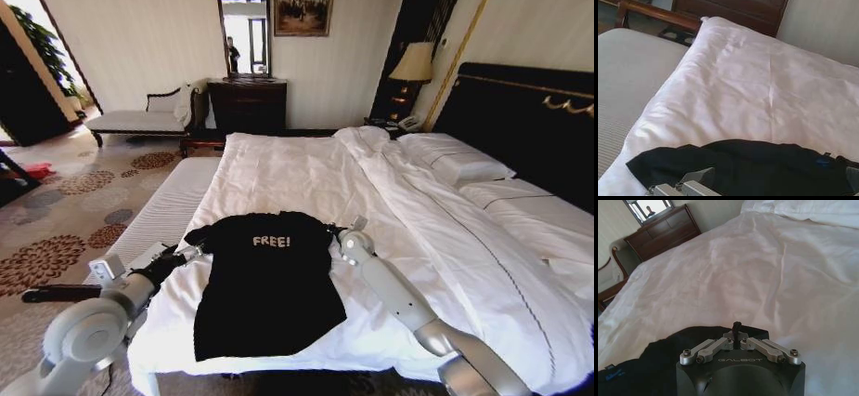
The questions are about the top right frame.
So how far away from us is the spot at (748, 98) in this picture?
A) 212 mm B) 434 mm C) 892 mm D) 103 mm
C) 892 mm
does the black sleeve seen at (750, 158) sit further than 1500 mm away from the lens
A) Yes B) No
B) No
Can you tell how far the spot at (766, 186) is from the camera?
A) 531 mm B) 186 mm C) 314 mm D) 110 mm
A) 531 mm
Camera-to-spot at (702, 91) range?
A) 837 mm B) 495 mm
A) 837 mm
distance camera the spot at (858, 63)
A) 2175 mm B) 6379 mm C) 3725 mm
C) 3725 mm
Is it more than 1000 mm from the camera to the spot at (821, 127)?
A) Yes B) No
B) No
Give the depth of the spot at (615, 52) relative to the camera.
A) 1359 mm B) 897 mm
A) 1359 mm
